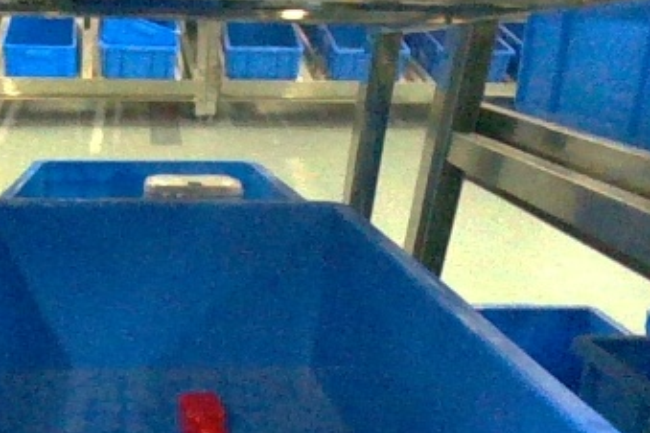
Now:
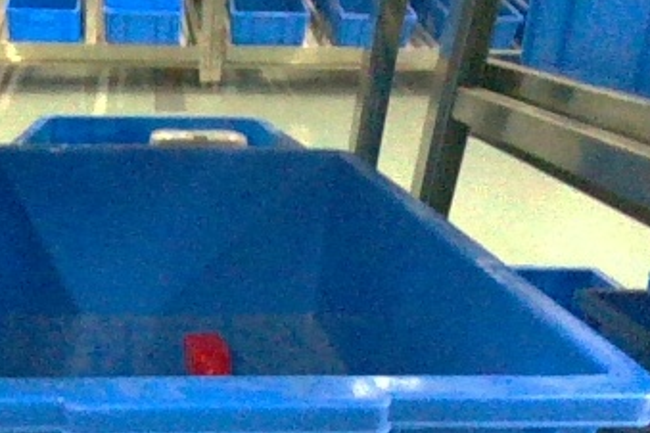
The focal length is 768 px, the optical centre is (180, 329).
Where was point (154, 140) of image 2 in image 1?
[148, 189]
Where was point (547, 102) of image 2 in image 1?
[542, 150]
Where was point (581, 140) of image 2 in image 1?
[579, 191]
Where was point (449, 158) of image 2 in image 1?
[445, 200]
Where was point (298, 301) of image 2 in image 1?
[294, 354]
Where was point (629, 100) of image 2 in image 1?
[626, 151]
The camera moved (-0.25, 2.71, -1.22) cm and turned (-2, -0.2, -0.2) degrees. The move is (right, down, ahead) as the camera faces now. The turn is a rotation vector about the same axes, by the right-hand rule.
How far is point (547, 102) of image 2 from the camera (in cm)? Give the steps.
In image 1: (542, 150)
Lens distortion: small
Corrected for the turn = (542, 150) rotated by (2, 0.2, 0.2) degrees = (549, 122)
Parallax in y = 122 - 102 = 20 px
Pixels from centre = 122 - 329 = -207 px
Depth = (focal length × move down - pixels from centre × move ahead) / parallax = (768 × 2.71 - (-207) × (-1.22)) / 20 = (2081.28 - 252.54) / 20 = 1828.74 / 20 = 91.4 cm
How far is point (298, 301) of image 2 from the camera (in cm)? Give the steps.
In image 1: (294, 354)
Lens distortion: small
Corrected for the turn = (294, 354) rotated by (2, 0.2, 0.2) degrees = (297, 328)
Parallax in y = 328 - 301 = 27 px
Pixels from centre = 328 - 329 = -1 px
Depth = (focal length × move down - pixels from centre × move ahead) / parallax = (768 × 2.71 - (-1) × (-1.22)) / 27 = (2081.28 - 1.22) / 27 = 2080.06 / 27 = 77.0 cm
